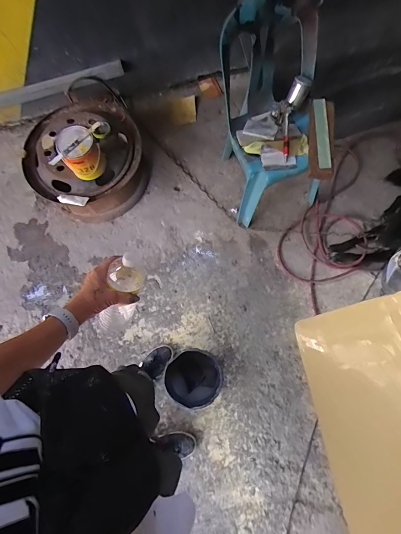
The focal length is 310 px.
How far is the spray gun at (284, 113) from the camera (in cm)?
125.2
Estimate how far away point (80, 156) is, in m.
1.196
